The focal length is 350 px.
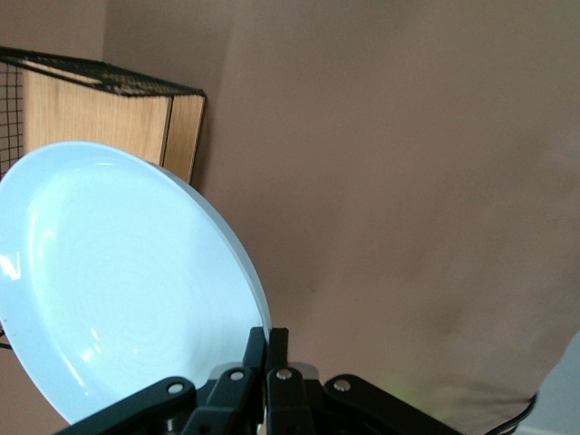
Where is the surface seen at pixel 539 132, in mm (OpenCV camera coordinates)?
(375, -131, 526)

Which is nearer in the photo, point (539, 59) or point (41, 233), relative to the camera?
point (41, 233)

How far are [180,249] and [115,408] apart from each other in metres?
0.078

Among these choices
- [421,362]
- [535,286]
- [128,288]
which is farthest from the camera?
[421,362]

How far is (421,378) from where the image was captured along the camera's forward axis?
0.709 meters

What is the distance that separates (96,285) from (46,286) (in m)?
0.036

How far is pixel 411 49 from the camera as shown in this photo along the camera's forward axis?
0.491 meters

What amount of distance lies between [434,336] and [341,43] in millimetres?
546

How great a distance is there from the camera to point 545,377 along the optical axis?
699 mm

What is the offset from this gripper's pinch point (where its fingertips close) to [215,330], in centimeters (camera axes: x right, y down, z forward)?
(-2.7, -0.5, 0.9)

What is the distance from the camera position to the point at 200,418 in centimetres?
8.9

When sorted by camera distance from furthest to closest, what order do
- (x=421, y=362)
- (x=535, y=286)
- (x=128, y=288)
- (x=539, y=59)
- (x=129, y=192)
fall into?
(x=421, y=362) → (x=535, y=286) → (x=539, y=59) → (x=128, y=288) → (x=129, y=192)

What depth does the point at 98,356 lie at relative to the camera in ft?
0.677

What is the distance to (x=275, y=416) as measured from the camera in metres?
0.089

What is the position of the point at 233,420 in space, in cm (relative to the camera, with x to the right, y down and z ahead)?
(-1.5, 5.2, 8.9)

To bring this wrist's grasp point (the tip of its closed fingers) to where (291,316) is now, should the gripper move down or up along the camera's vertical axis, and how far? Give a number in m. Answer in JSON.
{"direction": "down", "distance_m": 0.125}

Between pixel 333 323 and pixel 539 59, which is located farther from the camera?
pixel 333 323

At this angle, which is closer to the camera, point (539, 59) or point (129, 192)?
point (129, 192)

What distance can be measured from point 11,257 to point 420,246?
1.823 ft

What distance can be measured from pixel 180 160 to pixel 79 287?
363mm

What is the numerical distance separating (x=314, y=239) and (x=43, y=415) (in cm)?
73.1

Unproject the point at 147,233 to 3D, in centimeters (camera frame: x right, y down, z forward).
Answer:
(-7.1, 0.7, 17.1)

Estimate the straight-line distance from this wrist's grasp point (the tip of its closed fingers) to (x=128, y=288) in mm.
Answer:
84

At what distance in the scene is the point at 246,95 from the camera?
1.701 ft

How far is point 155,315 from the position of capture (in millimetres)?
186

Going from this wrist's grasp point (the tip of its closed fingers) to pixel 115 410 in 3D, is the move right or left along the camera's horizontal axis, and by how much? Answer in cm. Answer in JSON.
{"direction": "left", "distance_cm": 4.0}

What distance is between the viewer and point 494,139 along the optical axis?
53.2cm
